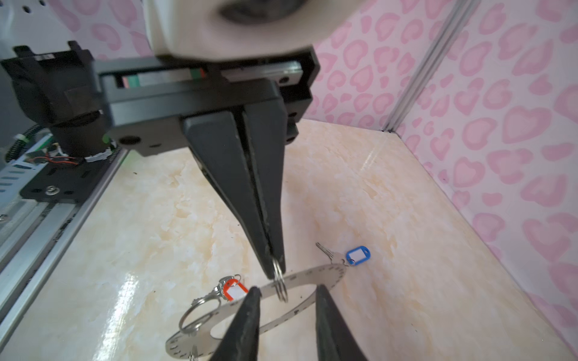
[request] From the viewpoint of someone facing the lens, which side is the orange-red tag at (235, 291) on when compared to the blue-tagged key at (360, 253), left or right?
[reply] Right
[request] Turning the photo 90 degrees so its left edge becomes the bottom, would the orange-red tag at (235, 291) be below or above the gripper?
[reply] Below
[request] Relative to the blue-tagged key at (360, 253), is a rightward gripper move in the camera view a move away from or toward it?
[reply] Toward
